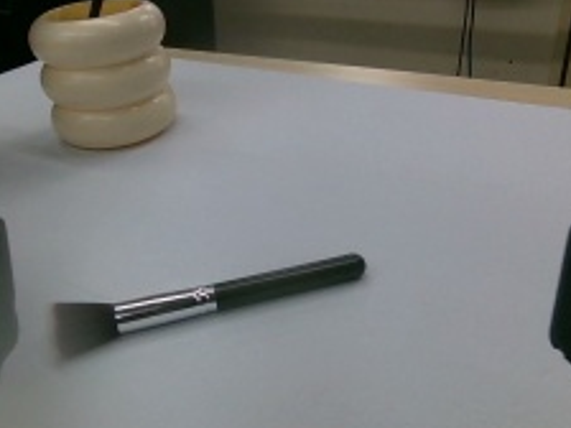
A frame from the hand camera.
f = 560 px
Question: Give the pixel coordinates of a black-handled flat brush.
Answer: (202, 304)

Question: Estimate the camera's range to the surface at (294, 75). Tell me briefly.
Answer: Roughly 537 mm.

